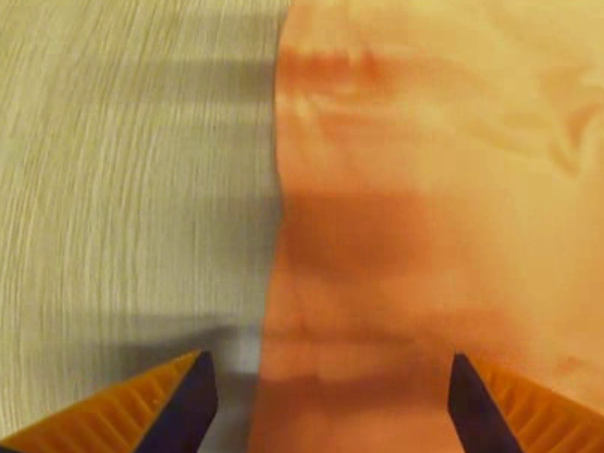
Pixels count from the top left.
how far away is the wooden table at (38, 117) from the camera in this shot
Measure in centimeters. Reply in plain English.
The camera sees the wooden table at (38, 117) at a depth of 20.9 centimeters.
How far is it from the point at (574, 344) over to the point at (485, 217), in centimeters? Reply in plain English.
Going straight from the point at (574, 344) to the point at (485, 217) covers 7.7 centimeters.
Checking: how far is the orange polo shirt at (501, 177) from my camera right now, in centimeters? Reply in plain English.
The orange polo shirt at (501, 177) lies at roughly 19.7 centimeters from the camera.
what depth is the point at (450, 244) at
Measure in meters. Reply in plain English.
Measured from the camera, the point at (450, 244) is 0.190 meters away.
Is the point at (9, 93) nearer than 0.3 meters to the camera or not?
Yes.
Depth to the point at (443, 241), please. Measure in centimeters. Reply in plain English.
The distance from the camera to the point at (443, 241) is 19.0 centimeters.
